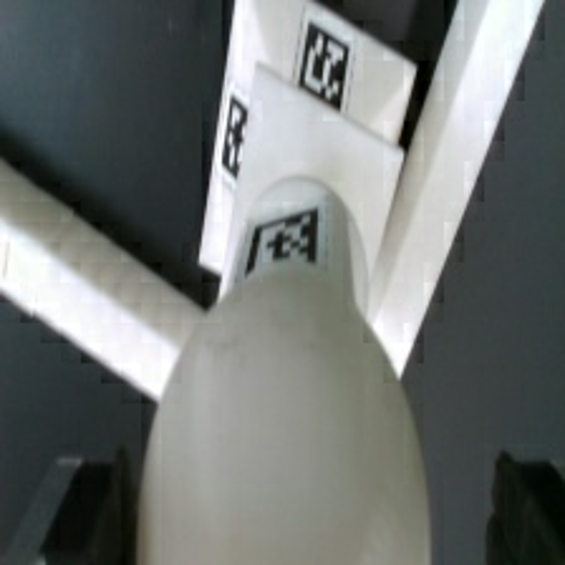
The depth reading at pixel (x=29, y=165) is 206 millimeters.
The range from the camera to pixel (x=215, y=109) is 202 millimeters.
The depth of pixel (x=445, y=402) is 237 millimeters.
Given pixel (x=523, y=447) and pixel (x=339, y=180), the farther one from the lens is pixel (x=523, y=447).
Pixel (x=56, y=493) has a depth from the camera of 73 millimeters.
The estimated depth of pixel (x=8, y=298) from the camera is 221 millimeters.
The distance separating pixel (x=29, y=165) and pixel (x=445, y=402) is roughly 241 millimeters.
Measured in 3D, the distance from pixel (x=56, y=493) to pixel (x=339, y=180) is 124 millimeters.
